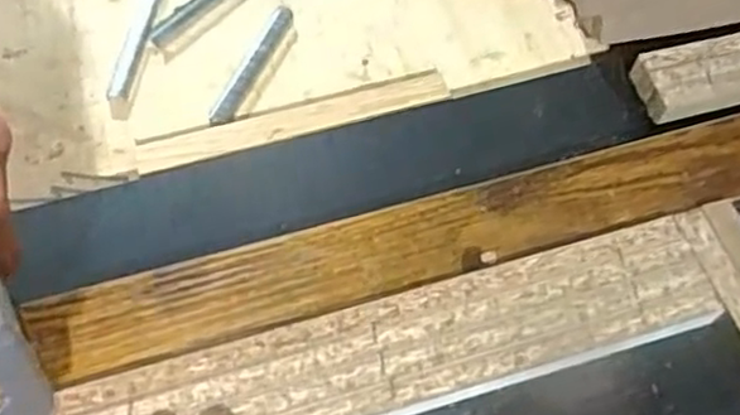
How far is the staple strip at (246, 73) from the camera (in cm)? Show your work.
Edge pixels: (290, 9), (215, 125)
True size ≈ 8.5 cm
Apparent size = sqrt((290 - 215)^2 + (125 - 9)^2) = 138 px
Focal length ≈ 840 px
Depth = focal length * true size / apparent size = 840 * 8.5 / 138 = 51.7 cm
